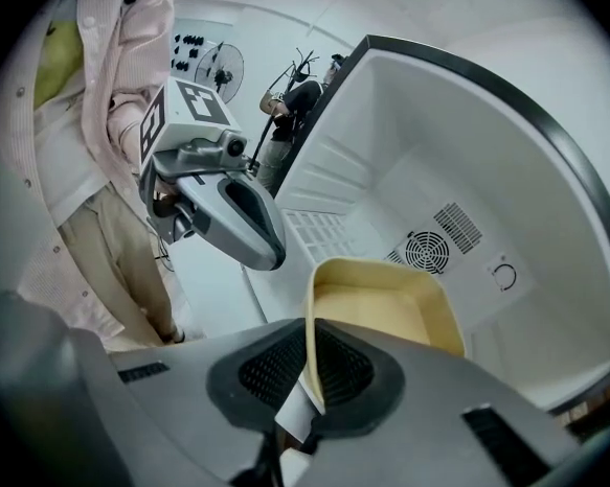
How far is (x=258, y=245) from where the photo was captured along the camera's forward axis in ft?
0.395

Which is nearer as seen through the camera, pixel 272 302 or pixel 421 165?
pixel 421 165

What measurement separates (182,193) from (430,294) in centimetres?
27.2

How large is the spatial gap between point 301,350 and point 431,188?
32.3 centimetres

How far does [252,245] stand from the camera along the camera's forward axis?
0.117 m

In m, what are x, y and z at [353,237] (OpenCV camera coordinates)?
(0.100, -0.012, 0.318)

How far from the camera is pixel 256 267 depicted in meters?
0.126

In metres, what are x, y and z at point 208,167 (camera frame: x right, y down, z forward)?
(-0.088, -0.068, 0.124)

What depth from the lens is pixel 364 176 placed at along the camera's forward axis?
0.882ft

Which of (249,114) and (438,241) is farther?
(249,114)

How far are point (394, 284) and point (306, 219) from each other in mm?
168

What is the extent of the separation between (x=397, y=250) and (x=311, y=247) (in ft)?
0.637

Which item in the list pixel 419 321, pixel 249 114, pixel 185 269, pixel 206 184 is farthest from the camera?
pixel 249 114

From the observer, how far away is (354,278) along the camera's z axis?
14.8cm

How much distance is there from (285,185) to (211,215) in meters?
0.126

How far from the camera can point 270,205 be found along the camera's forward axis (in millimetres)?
164

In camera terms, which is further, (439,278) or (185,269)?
(185,269)

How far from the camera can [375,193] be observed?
31.3cm

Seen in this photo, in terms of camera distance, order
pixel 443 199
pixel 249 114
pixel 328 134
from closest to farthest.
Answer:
pixel 328 134 → pixel 443 199 → pixel 249 114

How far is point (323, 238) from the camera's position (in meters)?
0.252

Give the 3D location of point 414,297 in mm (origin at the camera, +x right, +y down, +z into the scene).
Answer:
(125, 62, 152)

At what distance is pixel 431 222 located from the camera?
0.239 metres

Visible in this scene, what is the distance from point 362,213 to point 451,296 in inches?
9.85
